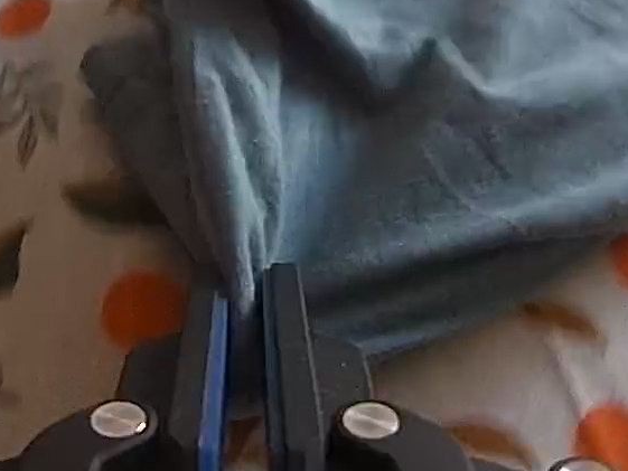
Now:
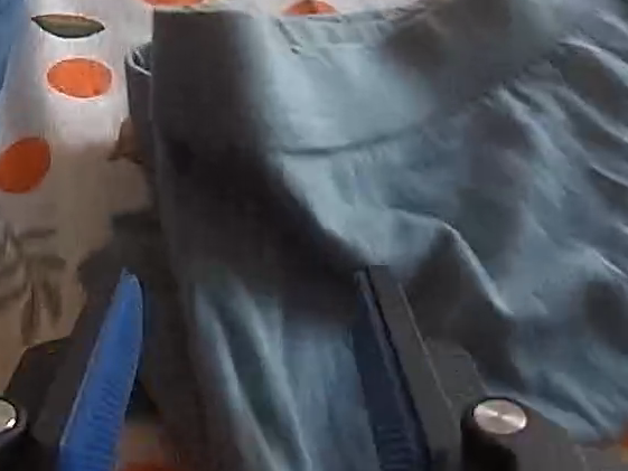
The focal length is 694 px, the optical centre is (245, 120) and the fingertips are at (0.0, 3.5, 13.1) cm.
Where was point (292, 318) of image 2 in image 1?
[287, 86]
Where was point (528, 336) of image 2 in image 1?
[517, 132]
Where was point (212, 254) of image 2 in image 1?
[212, 20]
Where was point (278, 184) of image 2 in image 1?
out of view
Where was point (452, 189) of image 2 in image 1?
[439, 14]
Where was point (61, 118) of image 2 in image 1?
out of view
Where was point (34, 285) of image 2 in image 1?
[31, 114]
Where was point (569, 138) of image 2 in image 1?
out of view
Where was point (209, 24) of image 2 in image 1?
out of view
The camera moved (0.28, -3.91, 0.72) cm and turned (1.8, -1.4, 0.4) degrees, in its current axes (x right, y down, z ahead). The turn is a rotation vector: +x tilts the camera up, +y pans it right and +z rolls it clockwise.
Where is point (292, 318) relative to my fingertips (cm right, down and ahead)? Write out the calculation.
In image 1: (287, 86)
Lens distortion: small
Without the rotation = (287, 86) rotated by (-1.8, 1.4, -0.4) degrees = (304, 107)
Parallax in y = 107 - 318 = -211 px
Pixels from centre = 107 - 120 = -13 px
Depth = (focal length * move down - pixels from centre * move ahead) / parallax = (694 * (-3.91) - (-13) * 0.72) / (-211) = (-2713.54 - (-9.36)) / (-211) = -2704.18 / (-211) = 12.8 cm
Right of the camera ~ 0.9 cm
Down from the camera ~ 3.8 cm
From the fingertips = (right, down, depth) - fingertips = (0.9, 3.8, 12.8) - (0.0, 3.5, 13.1) = (0.9, 0.3, -0.3) cm
Would the fingertips close on that exact spot? yes
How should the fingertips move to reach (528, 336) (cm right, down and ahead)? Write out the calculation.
In image 1: (517, 132)
Lens distortion: too large to triangulate
Depth ~ 13.9 cm
Right of the camera ~ 6.3 cm
Down from the camera ~ 4.8 cm
From the fingertips = (right, down, depth) - fingertips = (6.3, 4.8, 13.9) - (0.0, 3.5, 13.1) = (6.3, 1.3, 0.8) cm
Would the fingertips close on that exact spot? no
